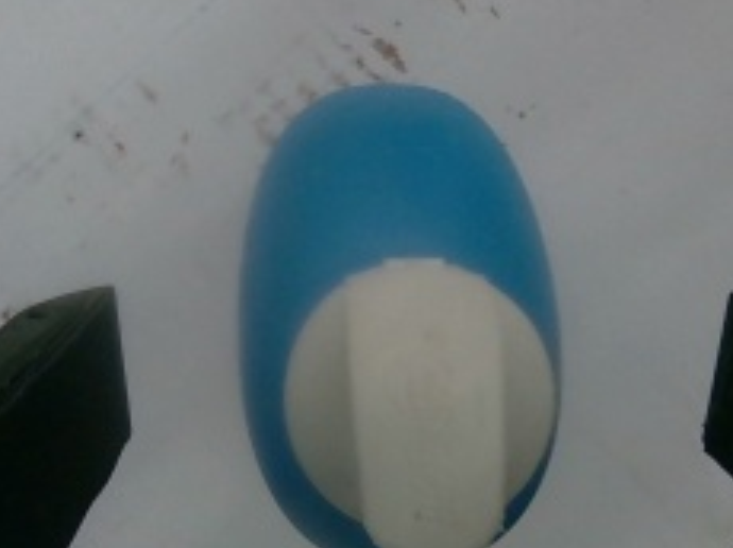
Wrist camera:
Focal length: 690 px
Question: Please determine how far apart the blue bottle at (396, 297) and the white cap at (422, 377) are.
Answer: approximately 1 centimeter

